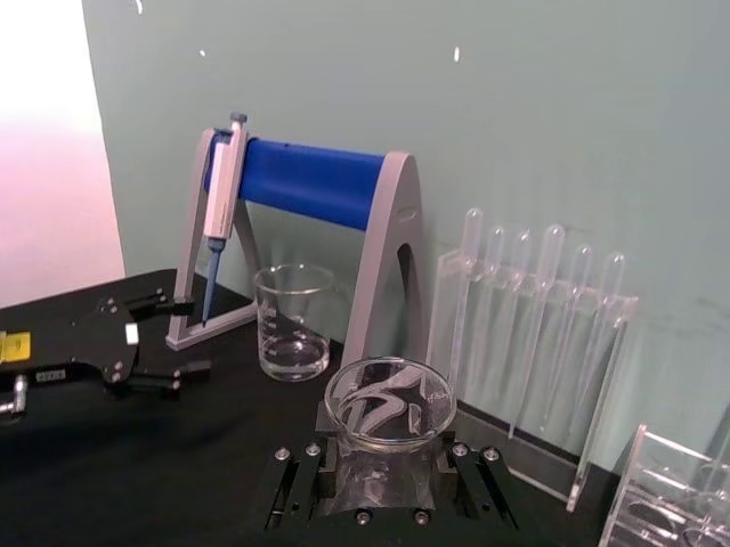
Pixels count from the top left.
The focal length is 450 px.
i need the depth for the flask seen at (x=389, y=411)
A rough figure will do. around 17 centimeters
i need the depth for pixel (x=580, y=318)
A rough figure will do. around 40 centimeters
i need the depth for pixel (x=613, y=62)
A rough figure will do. around 34 centimeters
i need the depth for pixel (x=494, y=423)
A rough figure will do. around 48 centimeters
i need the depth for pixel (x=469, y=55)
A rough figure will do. around 41 centimeters
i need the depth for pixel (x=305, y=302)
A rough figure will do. around 49 centimeters
